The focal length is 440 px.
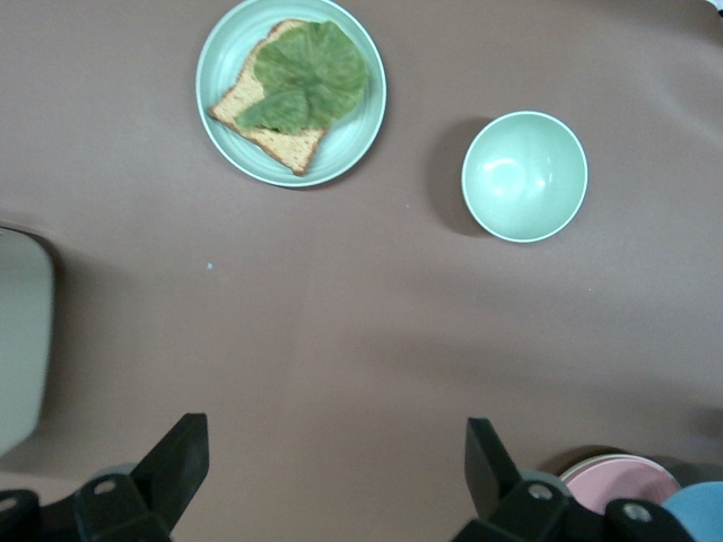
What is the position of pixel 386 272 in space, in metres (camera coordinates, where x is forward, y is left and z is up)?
(0.511, -0.025, 0.004)

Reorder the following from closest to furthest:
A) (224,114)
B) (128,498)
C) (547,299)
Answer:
(128,498)
(224,114)
(547,299)

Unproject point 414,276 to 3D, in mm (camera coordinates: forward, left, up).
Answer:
(513, -57, 0)

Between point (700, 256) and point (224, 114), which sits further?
point (700, 256)

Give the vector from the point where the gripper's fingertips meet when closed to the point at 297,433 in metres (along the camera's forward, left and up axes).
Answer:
(0.365, 0.071, -0.128)

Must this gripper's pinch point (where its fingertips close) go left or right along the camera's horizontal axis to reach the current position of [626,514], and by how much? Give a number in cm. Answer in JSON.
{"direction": "right", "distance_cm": 6.7}

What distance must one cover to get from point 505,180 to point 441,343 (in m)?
0.20

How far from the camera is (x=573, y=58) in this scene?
1.610 ft

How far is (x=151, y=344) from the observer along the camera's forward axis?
506 mm

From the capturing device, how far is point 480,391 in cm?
53.6

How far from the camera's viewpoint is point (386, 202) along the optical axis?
50.1cm

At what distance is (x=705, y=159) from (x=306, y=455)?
1.951ft

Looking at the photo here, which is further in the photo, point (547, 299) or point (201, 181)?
point (547, 299)

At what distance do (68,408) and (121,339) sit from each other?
0.11m

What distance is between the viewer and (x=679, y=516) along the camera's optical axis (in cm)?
52.6

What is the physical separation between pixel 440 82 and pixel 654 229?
12.25 inches

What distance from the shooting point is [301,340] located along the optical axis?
1.691ft

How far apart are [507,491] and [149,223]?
483 mm

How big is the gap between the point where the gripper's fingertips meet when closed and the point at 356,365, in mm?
361

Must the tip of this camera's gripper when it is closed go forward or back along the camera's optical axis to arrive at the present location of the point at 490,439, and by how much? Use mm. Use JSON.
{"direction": "back", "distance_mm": 33}

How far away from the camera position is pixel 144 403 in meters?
0.52

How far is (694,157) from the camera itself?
0.51 m

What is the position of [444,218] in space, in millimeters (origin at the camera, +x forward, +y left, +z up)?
(507, -92, 66)

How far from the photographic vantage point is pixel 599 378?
54.2 cm

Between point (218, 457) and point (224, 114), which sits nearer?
point (224, 114)

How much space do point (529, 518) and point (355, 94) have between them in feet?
1.44

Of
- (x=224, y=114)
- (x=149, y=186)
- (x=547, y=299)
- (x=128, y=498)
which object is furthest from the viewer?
(x=547, y=299)
